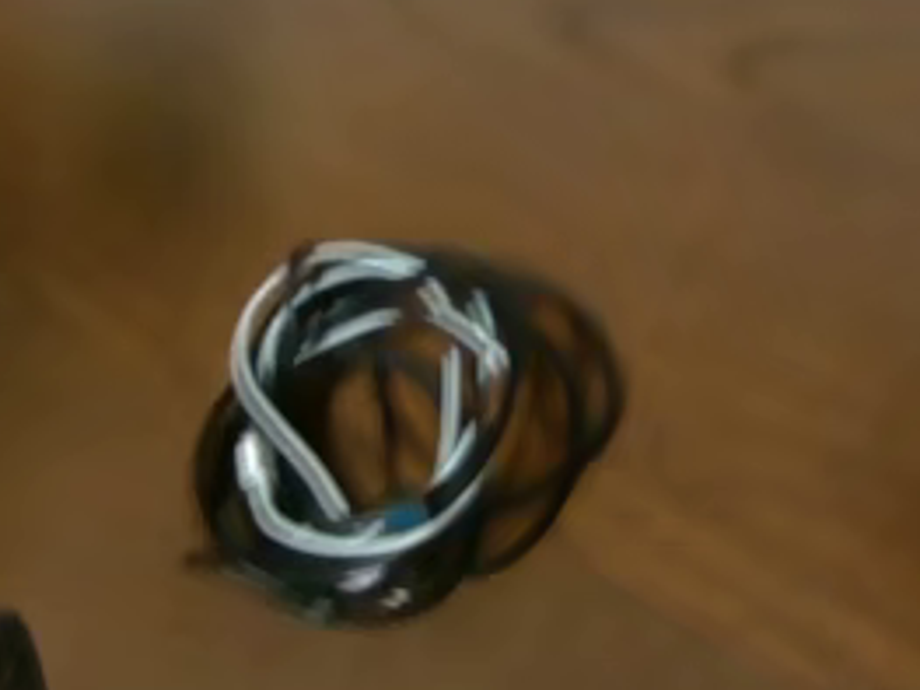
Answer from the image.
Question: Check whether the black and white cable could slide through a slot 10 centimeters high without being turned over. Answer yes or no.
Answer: yes

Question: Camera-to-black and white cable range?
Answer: roughly 37.4 centimeters

